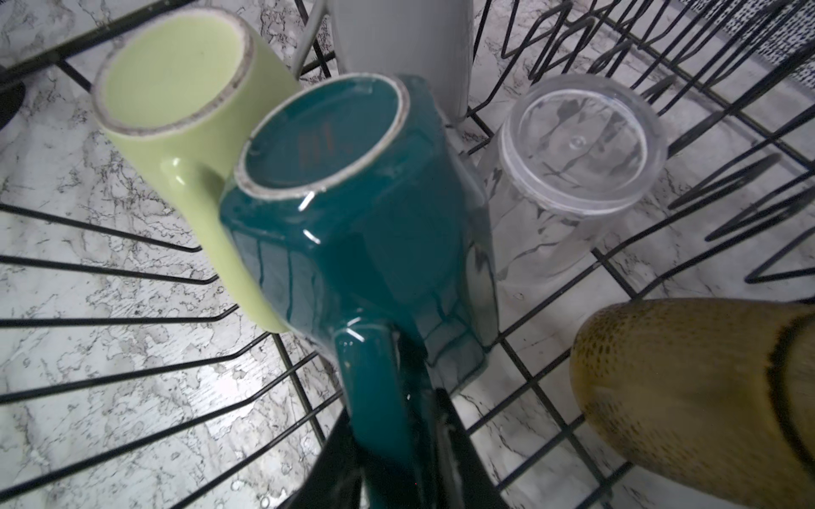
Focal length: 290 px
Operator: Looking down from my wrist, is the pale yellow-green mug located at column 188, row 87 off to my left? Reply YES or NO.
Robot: YES
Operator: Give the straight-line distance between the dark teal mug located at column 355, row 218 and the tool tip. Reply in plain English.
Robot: The distance separating the dark teal mug located at column 355, row 218 from the fingertips is 6.8 cm.
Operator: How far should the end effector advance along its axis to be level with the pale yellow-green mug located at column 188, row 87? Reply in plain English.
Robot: Along where the gripper points, the separation between its tips and the pale yellow-green mug located at column 188, row 87 is 3.8 cm.
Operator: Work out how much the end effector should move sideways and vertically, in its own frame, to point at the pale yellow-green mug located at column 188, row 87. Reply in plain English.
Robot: The sideways and vertical offset from the gripper's axis to the pale yellow-green mug located at column 188, row 87 is 6.7 cm to the left and 9.0 cm up.
